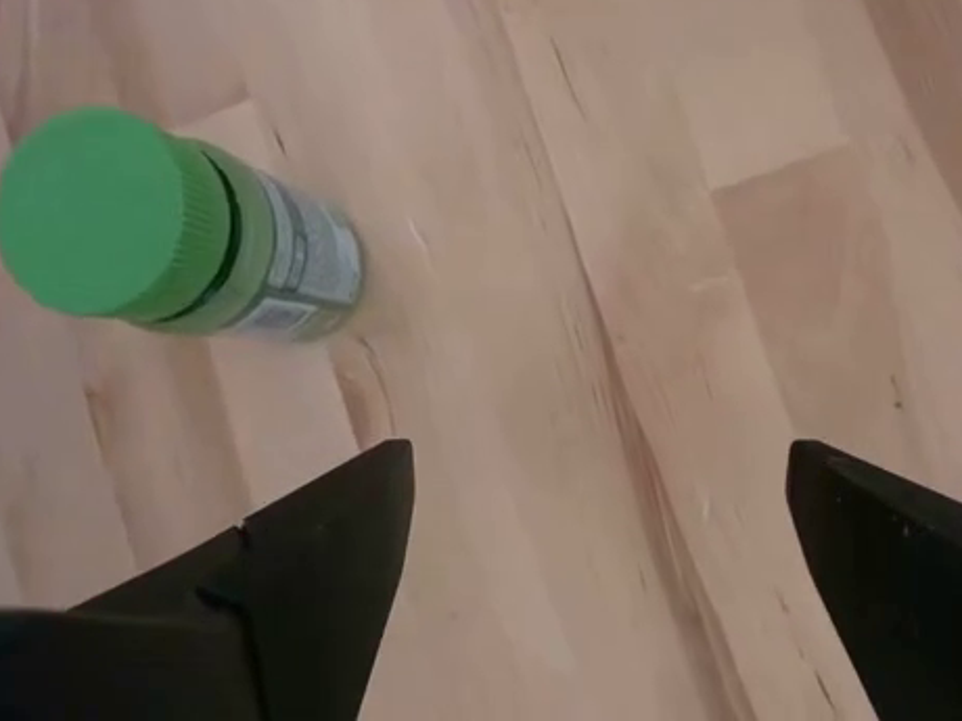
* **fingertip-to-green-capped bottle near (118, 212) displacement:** 9.5 centimetres to the left / 3.4 centimetres up / 3.9 centimetres forward
